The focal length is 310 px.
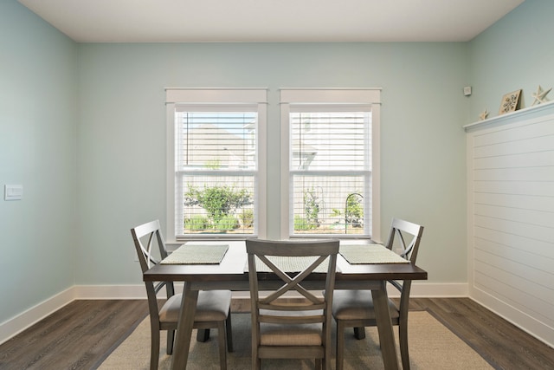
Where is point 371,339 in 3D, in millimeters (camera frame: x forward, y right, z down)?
(2377, 738, 1199)

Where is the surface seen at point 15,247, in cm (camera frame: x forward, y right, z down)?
(254, -218, 52)

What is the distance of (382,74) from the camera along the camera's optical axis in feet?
10.8

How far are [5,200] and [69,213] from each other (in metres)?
0.75

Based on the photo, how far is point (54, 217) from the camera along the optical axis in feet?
9.77

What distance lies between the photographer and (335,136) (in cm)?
332

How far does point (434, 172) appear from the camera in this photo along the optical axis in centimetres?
329

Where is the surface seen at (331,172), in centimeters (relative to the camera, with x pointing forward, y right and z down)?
(332, 60, -13)

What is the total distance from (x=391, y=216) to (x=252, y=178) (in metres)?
1.56

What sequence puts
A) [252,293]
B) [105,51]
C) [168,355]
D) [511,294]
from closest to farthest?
[252,293], [168,355], [511,294], [105,51]

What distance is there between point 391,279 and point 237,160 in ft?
6.89

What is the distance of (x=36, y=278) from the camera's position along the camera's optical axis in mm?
2760

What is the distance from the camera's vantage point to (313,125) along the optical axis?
10.9 ft

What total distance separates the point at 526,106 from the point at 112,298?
4.36 meters

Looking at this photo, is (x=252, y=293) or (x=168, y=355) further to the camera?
(x=168, y=355)

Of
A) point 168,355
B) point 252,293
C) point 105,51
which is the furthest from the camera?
point 105,51

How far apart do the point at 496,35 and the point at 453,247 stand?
215 cm

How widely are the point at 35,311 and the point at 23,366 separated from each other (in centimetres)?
77

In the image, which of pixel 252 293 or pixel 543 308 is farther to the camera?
pixel 543 308

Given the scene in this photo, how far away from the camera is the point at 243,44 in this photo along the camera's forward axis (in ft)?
10.7

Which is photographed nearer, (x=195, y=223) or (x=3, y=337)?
(x=3, y=337)

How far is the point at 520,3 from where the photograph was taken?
2.62m

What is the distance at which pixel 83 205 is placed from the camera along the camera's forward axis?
3258 millimetres
